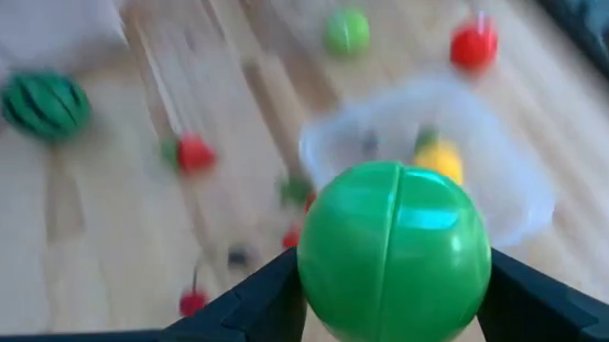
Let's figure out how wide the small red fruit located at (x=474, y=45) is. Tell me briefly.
Maybe 2.3 inches.

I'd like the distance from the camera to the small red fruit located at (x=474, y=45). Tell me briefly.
Somewhere near 16.1 inches.

